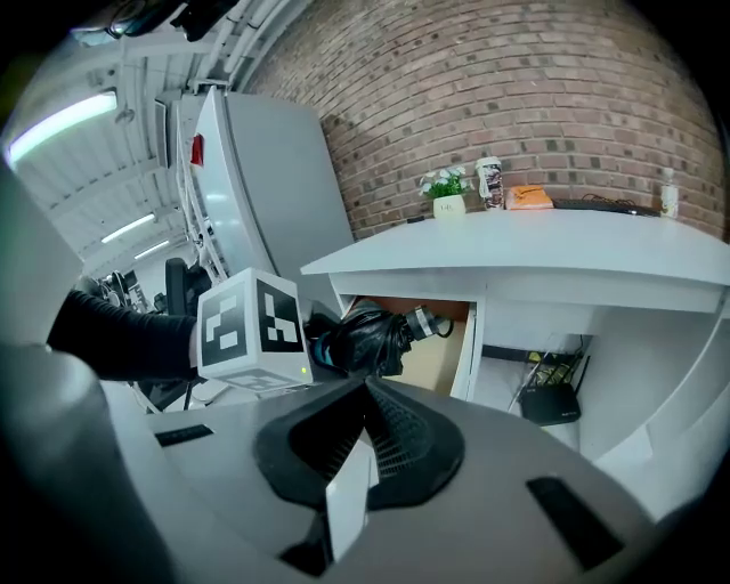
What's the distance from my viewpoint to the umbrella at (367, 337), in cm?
19.9
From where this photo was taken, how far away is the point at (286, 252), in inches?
24.0
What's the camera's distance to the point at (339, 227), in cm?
82.9
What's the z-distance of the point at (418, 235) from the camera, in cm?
36.5
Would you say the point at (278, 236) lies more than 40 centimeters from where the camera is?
Yes.
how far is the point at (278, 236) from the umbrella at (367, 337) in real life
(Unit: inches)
22.0
